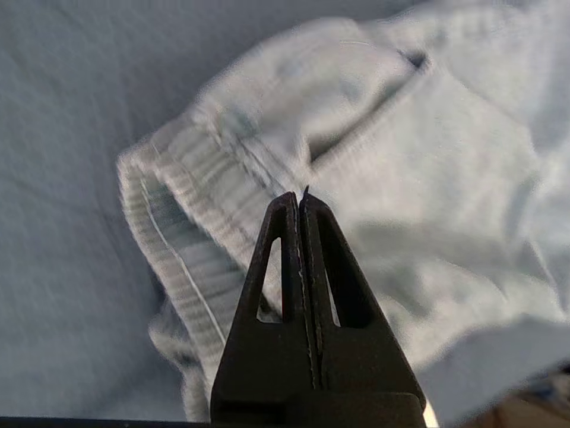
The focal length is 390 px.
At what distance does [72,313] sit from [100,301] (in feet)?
0.044

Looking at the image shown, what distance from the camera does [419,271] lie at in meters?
0.204

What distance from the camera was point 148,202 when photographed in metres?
0.163

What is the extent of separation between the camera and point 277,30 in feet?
0.765

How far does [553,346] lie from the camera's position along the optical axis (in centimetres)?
40.9

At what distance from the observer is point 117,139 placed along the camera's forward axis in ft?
0.607

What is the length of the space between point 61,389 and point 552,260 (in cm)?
38.0

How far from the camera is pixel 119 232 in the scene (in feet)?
0.608

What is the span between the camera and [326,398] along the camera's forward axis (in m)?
0.069

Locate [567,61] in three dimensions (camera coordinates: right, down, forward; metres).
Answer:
(0.240, -0.130, 0.340)

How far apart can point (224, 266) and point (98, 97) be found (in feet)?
0.345

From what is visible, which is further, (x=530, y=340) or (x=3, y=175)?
(x=530, y=340)

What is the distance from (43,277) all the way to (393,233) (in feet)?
0.582

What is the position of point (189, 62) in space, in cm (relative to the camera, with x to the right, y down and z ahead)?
(-5.1, -8.2, 20.5)

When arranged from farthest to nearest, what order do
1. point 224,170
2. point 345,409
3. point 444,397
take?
point 444,397 > point 224,170 > point 345,409

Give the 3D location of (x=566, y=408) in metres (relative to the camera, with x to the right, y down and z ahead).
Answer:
(0.765, 0.529, 1.074)

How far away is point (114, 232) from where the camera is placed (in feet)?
0.605

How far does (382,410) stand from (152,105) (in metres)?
0.177

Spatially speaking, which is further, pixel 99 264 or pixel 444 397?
pixel 444 397

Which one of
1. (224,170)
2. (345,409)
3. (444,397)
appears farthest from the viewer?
(444,397)

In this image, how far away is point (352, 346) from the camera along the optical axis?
81 millimetres

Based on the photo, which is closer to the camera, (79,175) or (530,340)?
(79,175)

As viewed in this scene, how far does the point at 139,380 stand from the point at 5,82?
15.2 cm
